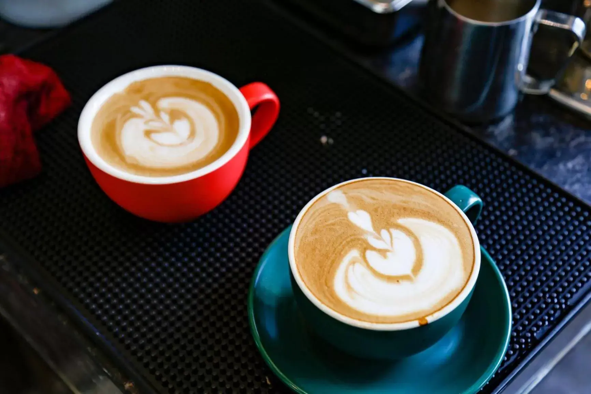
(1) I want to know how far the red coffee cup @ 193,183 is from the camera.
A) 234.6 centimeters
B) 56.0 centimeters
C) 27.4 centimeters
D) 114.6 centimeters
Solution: B)
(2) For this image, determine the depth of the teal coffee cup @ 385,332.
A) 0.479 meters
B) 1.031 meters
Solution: A)
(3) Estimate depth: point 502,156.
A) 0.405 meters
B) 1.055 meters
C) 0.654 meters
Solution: C)
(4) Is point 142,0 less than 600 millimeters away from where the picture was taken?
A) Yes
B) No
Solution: B)
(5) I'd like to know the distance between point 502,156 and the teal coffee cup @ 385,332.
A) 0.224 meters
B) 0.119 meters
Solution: A)
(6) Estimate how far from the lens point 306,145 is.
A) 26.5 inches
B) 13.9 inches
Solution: A)
